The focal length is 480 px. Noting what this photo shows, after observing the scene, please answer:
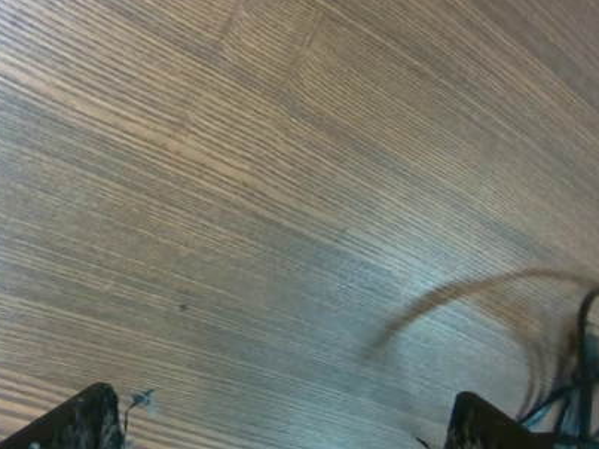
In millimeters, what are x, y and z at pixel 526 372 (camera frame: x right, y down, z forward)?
(168, 109, 353)

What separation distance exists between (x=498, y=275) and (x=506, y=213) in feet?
0.139

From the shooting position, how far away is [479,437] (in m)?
0.084

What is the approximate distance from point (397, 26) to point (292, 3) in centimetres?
5.9

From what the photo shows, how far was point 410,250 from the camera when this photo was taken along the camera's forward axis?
0.953 ft

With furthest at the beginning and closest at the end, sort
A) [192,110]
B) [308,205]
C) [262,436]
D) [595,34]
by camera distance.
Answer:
[595,34], [262,436], [308,205], [192,110]

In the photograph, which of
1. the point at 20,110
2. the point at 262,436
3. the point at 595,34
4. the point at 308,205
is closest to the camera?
the point at 20,110

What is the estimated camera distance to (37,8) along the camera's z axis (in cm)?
19.7

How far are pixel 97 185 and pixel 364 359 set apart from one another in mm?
184

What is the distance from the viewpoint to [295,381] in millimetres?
281

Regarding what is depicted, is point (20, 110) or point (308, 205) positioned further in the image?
point (308, 205)

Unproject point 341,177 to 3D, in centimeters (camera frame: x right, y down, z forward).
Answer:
(2.2, -2.5, 26.3)

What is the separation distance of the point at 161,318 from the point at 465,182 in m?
0.193

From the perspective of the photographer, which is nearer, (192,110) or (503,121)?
(192,110)

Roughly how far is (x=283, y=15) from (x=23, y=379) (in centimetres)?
21.5

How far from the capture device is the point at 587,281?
35.5cm

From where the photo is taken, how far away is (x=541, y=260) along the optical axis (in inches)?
13.09

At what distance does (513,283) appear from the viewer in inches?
12.91

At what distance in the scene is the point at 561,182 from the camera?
323 mm

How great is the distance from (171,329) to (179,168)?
8.3cm

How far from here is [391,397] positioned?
311 mm

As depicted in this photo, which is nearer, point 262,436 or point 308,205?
point 308,205

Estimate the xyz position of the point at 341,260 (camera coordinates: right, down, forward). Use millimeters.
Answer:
(23, 21, 275)
